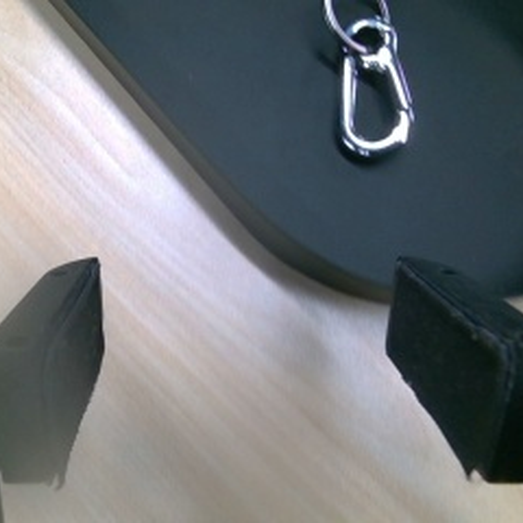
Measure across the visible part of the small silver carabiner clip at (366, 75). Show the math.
True size ~ 2.0 cm
Edge pixels: (343, 79), (401, 71)
Size in the image = sqrt((401 - 343)**2 + (79 - 71)**2) = 59 px
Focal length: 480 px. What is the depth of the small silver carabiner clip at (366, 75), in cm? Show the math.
Depth = focal length * true size / size in the image = 480 * 2.0 / 59 = 16.3 cm
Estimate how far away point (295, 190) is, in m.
0.159
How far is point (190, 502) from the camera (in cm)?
14.3
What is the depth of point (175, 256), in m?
0.157
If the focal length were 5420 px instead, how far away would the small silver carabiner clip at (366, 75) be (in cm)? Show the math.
Depth = focal length * true size / size in the image = 5420 * 2.0 / 59 = 183.7 cm
